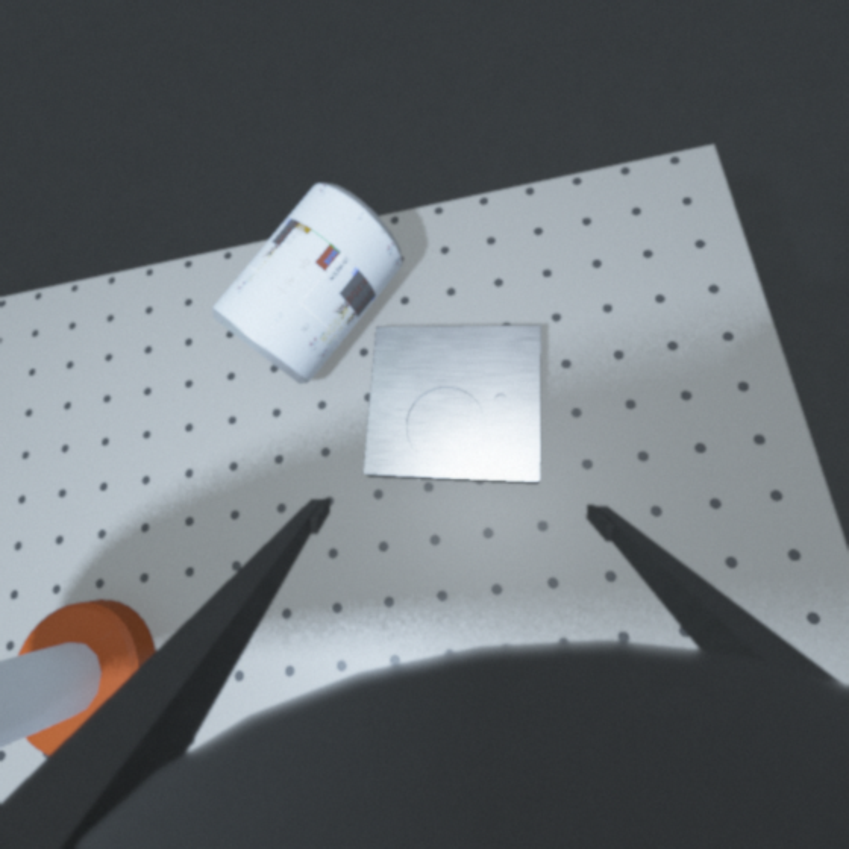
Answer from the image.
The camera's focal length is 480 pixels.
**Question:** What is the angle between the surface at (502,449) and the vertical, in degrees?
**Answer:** 90°.

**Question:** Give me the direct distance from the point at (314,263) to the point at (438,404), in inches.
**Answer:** 4.5 inches.

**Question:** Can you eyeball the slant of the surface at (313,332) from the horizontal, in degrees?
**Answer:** 63°.

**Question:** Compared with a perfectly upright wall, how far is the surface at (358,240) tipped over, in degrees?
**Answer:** 49°.

